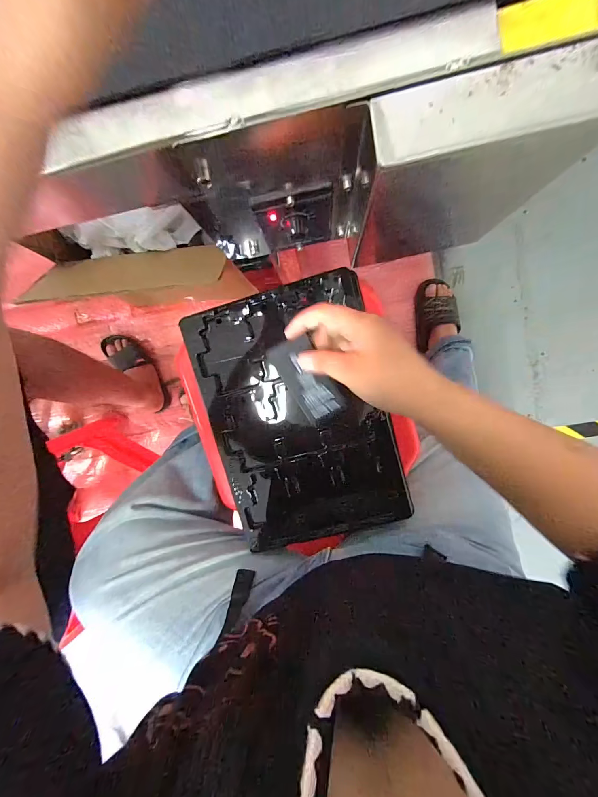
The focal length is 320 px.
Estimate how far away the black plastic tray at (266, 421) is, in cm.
42.1
